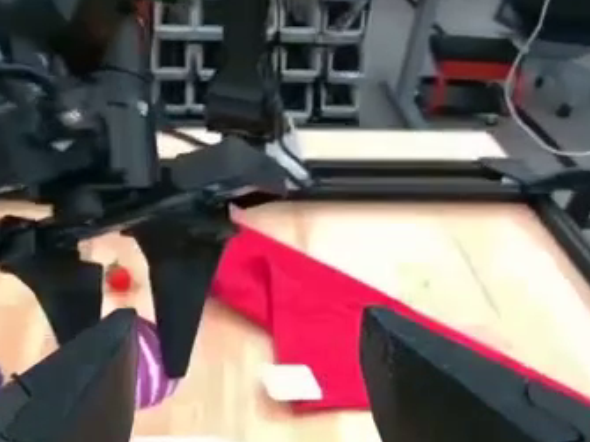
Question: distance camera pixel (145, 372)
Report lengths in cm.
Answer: Around 25.3 cm.

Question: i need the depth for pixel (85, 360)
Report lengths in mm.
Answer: Around 76 mm.

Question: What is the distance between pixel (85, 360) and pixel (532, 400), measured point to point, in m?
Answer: Around 0.057 m.

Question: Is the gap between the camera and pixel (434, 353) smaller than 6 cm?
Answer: No.

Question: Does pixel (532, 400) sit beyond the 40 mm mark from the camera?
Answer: Yes.

